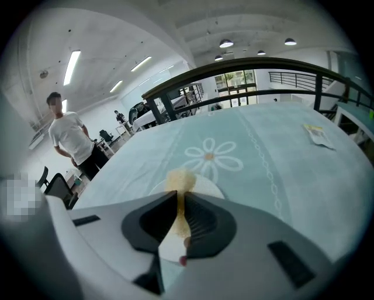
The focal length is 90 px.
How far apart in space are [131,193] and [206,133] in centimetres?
30.6

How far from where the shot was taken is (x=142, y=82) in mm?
3972

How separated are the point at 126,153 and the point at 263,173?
1.775ft

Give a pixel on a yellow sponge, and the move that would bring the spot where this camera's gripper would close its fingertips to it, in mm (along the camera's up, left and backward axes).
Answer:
(180,180), offset (12, -3, -9)

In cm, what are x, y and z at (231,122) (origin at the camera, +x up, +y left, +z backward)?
(10.3, -17.9, -30.3)

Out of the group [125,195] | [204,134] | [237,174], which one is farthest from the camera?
[204,134]

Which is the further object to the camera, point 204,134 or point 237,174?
point 204,134

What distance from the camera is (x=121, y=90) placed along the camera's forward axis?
13.957 ft

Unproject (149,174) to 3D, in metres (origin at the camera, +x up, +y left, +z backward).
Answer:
(-0.071, 0.101, -0.247)

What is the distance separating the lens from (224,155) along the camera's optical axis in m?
0.204

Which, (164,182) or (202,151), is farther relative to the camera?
(202,151)

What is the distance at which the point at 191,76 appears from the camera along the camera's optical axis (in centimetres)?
47.2

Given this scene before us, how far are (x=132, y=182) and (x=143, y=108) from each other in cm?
244.6

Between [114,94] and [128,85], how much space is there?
4.424 feet

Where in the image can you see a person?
[73,140]

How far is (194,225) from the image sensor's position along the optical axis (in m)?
0.079

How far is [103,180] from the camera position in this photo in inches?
12.22

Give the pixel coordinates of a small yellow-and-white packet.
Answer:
(318,133)

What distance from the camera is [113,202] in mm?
201

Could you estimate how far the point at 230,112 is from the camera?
371 millimetres

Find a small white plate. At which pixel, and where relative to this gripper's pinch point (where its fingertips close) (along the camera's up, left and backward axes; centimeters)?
[208, 186], offset (-1.3, -5.2, -4.6)
